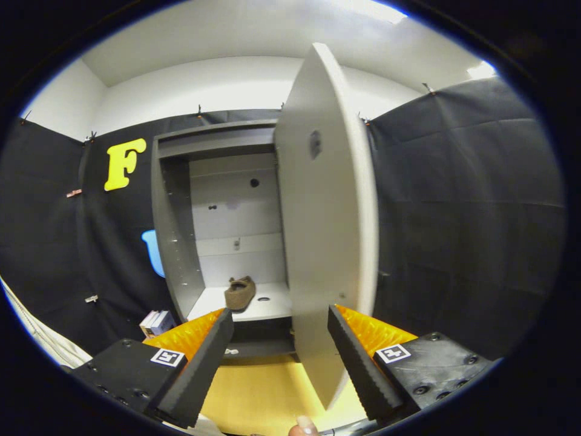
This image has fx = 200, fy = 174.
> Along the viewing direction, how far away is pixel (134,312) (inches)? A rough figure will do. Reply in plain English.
Roughly 26in from the viewpoint.
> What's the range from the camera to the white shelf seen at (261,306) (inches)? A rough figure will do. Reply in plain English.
Its depth is about 22in.
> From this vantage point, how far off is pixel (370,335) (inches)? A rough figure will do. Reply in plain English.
Pixel (370,335) sits about 4in away.
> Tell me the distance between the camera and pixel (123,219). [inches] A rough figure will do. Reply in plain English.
Maybe 27in.
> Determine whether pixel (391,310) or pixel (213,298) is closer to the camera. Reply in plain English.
The closer one is pixel (213,298).
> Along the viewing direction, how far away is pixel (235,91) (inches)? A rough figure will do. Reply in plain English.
Maybe 36in.
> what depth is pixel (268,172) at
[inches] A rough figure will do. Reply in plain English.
Estimated at 30in.
